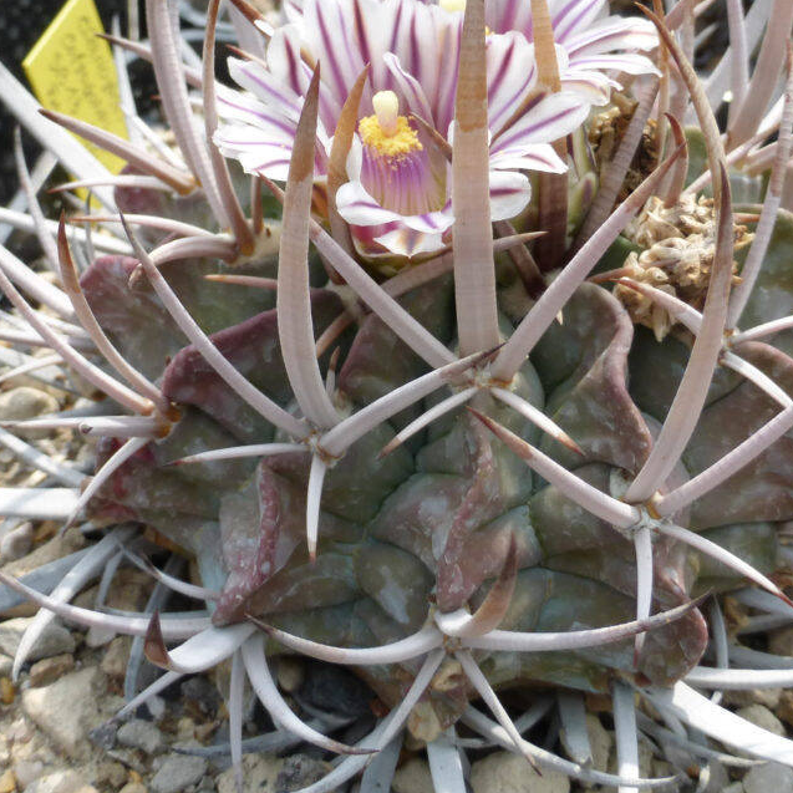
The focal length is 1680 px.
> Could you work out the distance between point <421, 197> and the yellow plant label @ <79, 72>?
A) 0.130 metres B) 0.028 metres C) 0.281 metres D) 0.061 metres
D
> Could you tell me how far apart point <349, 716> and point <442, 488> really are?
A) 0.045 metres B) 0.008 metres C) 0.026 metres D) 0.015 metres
C
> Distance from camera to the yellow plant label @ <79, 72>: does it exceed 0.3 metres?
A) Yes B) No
B
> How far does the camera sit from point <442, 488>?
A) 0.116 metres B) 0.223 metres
A
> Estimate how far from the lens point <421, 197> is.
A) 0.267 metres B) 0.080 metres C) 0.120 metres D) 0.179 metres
C
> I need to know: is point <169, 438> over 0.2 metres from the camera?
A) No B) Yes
A
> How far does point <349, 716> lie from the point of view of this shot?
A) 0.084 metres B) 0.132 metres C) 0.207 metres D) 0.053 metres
B
